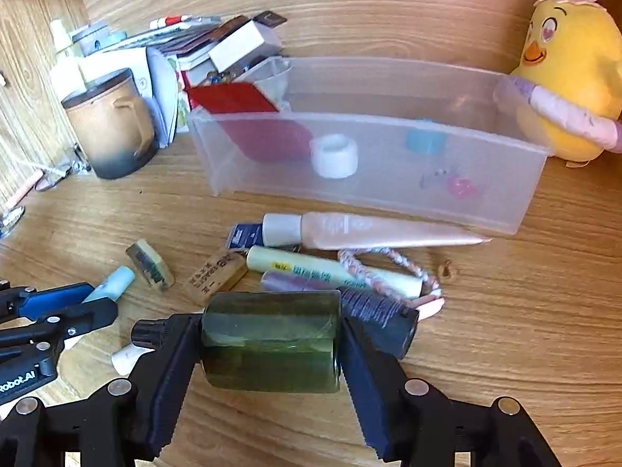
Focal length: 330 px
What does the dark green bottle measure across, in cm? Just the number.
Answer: 4.6
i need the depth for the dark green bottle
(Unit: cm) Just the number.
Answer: 10.2
